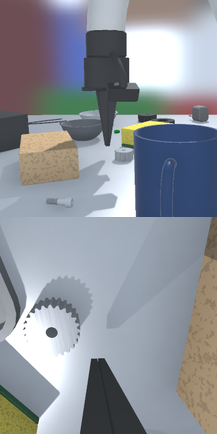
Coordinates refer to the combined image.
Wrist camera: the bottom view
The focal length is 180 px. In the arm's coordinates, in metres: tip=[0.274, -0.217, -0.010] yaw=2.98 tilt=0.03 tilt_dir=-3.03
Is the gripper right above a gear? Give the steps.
Gear: pixel (55, 319)
Spot straight below the gripper: (93, 345)
Error right in the image ~ -0.024 m
Error up in the image ~ 0.028 m
Image right, in the arm's axes = (cos(yaw), sin(yaw)) = (cos(2.98), sin(2.98)) = (-0.987, 0.161)
Image up, in the arm's axes = (-sin(yaw), cos(yaw)) = (-0.161, -0.987)
Move = error right * image right + error up * image up = -0.024 * (-0.987, 0.161) + 0.028 * (-0.161, -0.987) = (0.019, -0.032) m
Goal = tip + move = (0.274, -0.217) + (0.019, -0.032) = (0.293, -0.249) m
Length of the move = sqrt(0.019**2 + (-0.032)**2) = 0.037 m
Lined up (within 0.02 m)? 0.037 >= 0.02, so no
